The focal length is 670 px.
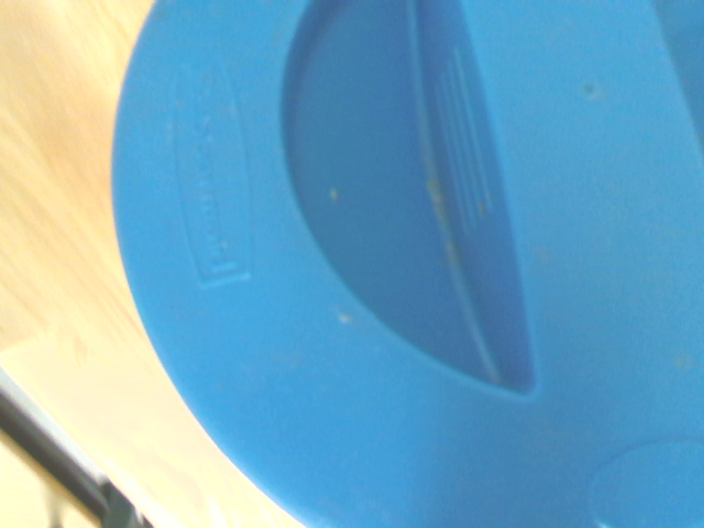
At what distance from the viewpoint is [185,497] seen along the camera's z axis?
1.558ft

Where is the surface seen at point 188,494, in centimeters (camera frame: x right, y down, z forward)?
(-11.6, 16.7, 47.4)

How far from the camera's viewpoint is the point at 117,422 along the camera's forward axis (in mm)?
436

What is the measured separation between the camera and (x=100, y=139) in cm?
35.3

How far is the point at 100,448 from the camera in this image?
444 mm

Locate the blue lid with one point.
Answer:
[440,275]

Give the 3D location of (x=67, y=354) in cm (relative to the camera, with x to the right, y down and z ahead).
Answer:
(-17.2, 5.8, 40.6)

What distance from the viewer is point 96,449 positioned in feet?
1.455

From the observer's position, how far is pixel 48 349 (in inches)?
15.86

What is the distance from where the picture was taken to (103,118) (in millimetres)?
348

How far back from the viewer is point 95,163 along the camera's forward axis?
0.357m
